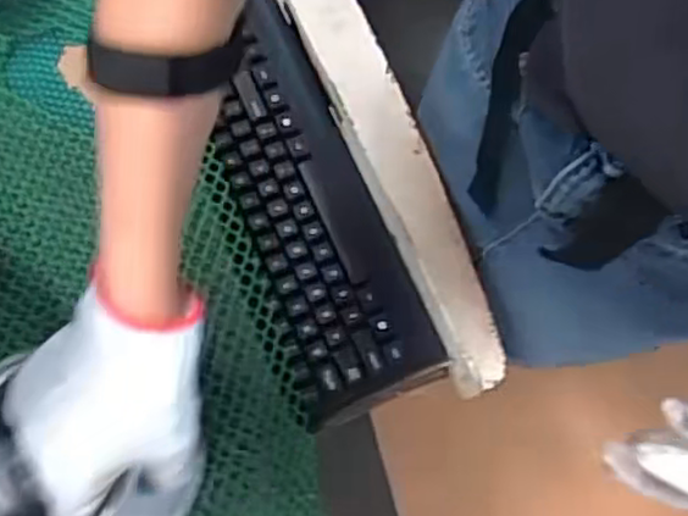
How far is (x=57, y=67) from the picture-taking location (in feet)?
2.046

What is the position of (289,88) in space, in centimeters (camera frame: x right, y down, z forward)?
(-5.0, -15.1, 73.5)

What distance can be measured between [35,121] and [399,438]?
66.1cm

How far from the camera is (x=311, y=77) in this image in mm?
752

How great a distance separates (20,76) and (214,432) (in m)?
0.304

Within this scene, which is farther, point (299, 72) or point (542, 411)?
point (542, 411)

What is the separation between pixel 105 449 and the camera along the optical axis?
0.398 meters

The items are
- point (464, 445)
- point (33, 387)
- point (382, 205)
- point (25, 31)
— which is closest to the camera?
point (33, 387)

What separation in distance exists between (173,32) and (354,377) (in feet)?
1.252

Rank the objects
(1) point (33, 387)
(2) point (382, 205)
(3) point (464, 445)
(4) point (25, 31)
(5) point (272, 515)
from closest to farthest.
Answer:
1. (1) point (33, 387)
2. (5) point (272, 515)
3. (4) point (25, 31)
4. (2) point (382, 205)
5. (3) point (464, 445)

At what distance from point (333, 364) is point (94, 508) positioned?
0.274m

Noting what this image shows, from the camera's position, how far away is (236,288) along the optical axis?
593mm

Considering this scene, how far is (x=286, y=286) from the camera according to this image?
0.677 metres

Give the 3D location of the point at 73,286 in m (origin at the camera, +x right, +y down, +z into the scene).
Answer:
(-0.192, 0.019, 0.586)

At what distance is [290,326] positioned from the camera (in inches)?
26.23

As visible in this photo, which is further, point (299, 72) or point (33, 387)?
point (299, 72)

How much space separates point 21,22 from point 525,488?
852 millimetres

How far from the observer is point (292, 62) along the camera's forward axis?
74.8 centimetres

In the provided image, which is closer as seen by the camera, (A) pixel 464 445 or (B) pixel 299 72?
(B) pixel 299 72

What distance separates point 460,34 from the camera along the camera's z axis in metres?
0.662

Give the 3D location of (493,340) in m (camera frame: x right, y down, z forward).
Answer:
(0.119, 0.066, 0.686)

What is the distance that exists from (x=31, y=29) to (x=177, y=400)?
1.221 feet

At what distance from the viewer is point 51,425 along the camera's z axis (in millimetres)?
407
